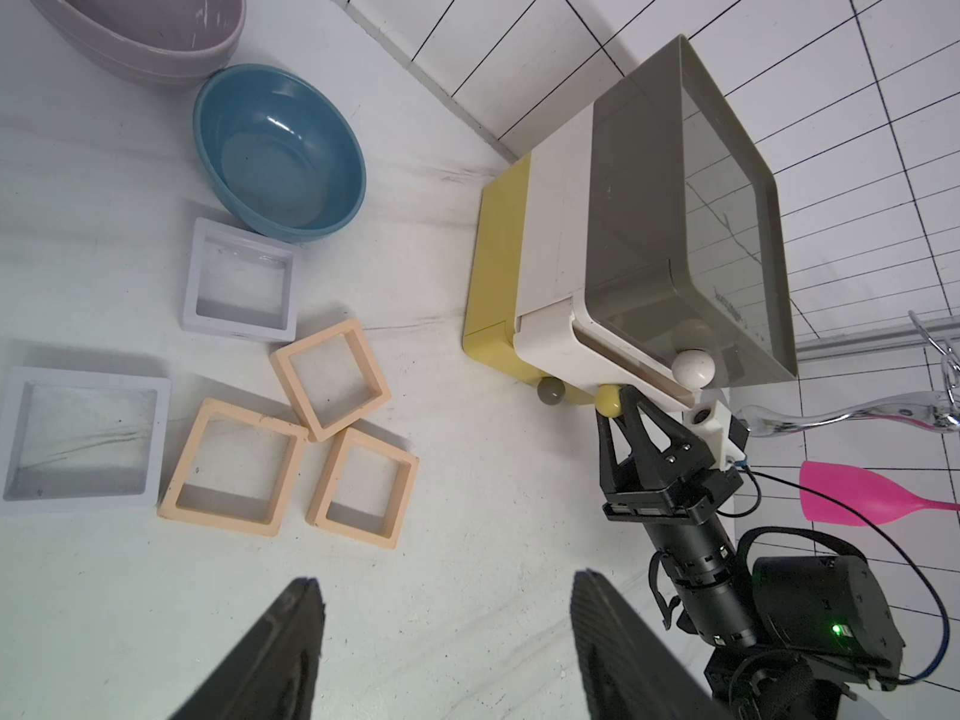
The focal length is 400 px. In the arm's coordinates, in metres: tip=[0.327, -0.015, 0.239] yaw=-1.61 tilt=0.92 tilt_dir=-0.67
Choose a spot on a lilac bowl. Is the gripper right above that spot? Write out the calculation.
Lilac bowl: pixel (178, 26)
Going straight down, the gripper lands at: (227, 508)
Error right in the image ≈ -0.067 m
Error up in the image ≈ 0.307 m
Image right, in the arm's axes = (cos(yaw), sin(yaw)) = (cos(-1.61), sin(-1.61)) = (-0.039, -0.999)
Image up, in the arm's axes = (-sin(yaw), cos(yaw)) = (0.999, -0.039)
Move = error right × image right + error up × image up = -0.067 × (-0.039, -0.999) + 0.307 × (0.999, -0.039) = (0.309, 0.055) m
Target = tip + move = (0.327, -0.015) + (0.309, 0.055) = (0.636, 0.040) m
Length of the move = √(0.309² + 0.055²) = 0.314 m
Lined up (within 0.02 m)? 0.314 ≥ 0.02, so no
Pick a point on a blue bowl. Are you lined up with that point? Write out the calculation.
Blue bowl: pixel (278, 148)
Going straight down, the gripper lands at: (227, 508)
Error right in the image ≈ 0.008 m
Error up in the image ≈ 0.254 m
Image right, in the arm's axes = (cos(yaw), sin(yaw)) = (cos(-1.61), sin(-1.61)) = (-0.039, -0.999)
Image up, in the arm's axes = (-sin(yaw), cos(yaw)) = (0.999, -0.039)
Move = error right × image right + error up × image up = 0.008 × (-0.039, -0.999) + 0.254 × (0.999, -0.039) = (0.253, -0.018) m
Target = tip + move = (0.327, -0.015) + (0.253, -0.018) = (0.580, -0.033) m
Length of the move = √(0.253² + (-0.018)²) = 0.254 m
Lined up (within 0.02 m)? 0.254 ≥ 0.02, so no
